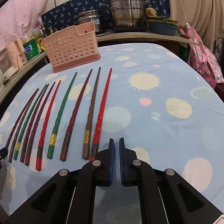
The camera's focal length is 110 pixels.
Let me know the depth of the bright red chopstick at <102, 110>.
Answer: 16.5 cm
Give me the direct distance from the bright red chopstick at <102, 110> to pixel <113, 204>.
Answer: 13.0 cm
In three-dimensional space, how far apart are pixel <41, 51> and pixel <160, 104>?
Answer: 113.8 cm
